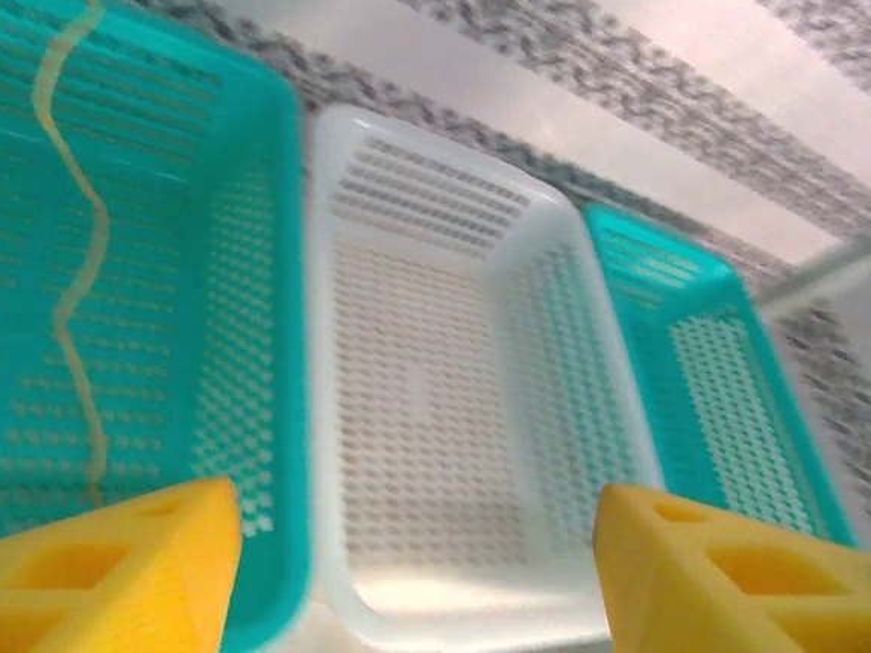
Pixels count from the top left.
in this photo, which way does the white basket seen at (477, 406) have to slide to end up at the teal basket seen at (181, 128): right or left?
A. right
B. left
B
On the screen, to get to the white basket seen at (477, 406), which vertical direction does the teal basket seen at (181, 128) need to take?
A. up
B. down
B
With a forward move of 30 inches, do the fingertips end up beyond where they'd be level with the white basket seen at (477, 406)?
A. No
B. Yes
B
